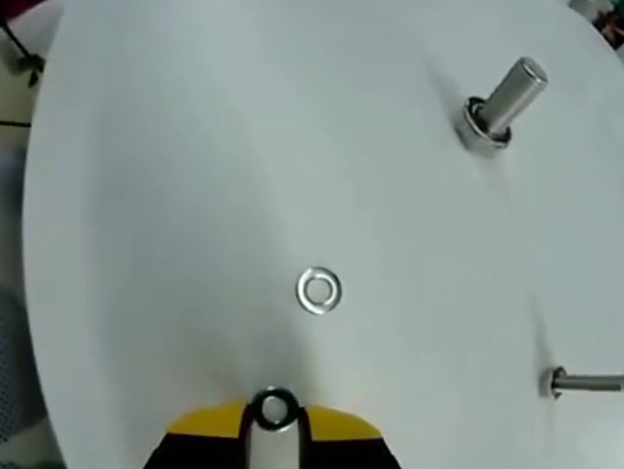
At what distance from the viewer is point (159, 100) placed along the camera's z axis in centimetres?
15.4

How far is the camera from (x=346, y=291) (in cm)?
13.3

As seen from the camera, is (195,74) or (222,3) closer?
(195,74)

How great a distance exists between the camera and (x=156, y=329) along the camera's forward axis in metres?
0.117

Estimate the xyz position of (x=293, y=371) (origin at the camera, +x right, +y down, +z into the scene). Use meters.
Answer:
(-0.006, 0.054, 0.120)

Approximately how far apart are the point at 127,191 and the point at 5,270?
9.0 centimetres

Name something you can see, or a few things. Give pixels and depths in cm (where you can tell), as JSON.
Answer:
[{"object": "held washer", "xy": [290, 409]}, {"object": "large bolt", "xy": [503, 102], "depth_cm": 13.8}, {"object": "loose washer", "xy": [321, 291], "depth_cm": 13.2}, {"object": "small bolt", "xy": [586, 385]}, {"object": "white table", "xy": [219, 126], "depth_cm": 15.2}]

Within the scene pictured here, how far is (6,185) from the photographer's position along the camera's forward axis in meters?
0.132

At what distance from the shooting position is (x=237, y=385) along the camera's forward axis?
11.4 cm

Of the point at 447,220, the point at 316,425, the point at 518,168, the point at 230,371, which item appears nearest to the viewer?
the point at 316,425

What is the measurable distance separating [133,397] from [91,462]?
0.143 ft

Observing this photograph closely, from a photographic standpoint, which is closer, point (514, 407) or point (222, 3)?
point (514, 407)

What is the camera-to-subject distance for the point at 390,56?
0.189 m

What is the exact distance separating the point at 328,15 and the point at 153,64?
0.421 ft

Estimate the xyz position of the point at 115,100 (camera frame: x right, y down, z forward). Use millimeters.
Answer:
(-111, -83, 152)

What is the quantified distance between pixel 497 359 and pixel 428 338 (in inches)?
1.78

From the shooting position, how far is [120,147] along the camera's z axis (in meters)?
0.142

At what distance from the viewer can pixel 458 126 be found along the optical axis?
0.174 meters
